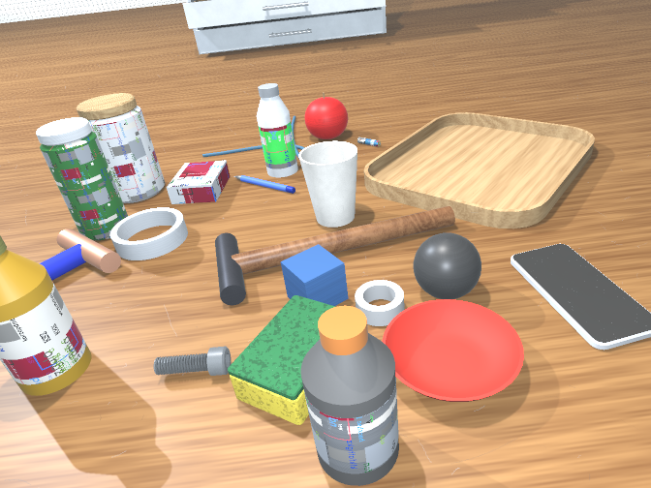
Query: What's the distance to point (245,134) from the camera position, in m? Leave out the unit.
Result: 0.960
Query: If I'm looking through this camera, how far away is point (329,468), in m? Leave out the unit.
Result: 0.335
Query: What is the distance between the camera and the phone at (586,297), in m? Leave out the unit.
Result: 0.450
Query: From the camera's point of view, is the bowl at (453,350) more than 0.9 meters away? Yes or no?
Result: No
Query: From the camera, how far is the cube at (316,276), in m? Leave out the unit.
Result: 0.464
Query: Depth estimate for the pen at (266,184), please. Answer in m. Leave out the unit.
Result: 0.739
